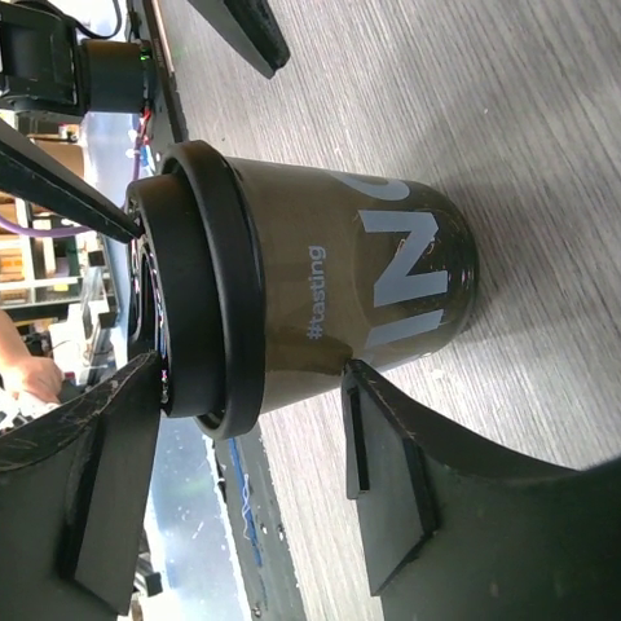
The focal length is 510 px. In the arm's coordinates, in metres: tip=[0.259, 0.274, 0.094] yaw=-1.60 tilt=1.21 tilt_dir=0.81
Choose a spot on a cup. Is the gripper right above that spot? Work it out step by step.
Cup: at (278, 272)
Going straight down, the gripper lands at: (430, 343)
Error right in the picture ≈ 0.023 m (as if seen from straight overhead; perspective puts the point's pixel left of the landing spot)
Error up in the picture ≈ 0.032 m
Picture right, in the arm's axes = (cos(yaw), sin(yaw)) = (cos(-1.60), sin(-1.60)) = (-0.029, -1.000)
Picture up, in the arm's axes = (-sin(yaw), cos(yaw)) = (1.000, -0.029)
Move = error right × picture right + error up × picture up = 0.023 × (-0.029, -1.000) + 0.032 × (1.000, -0.029) = (0.031, -0.024) m
Target = tip + move = (0.259, 0.274) + (0.031, -0.024) = (0.290, 0.250) m
Distance to move = √(0.031² + (-0.024)²) = 0.039 m
Lined up (within 0.02 m)? 0.039 ≥ 0.02, so no
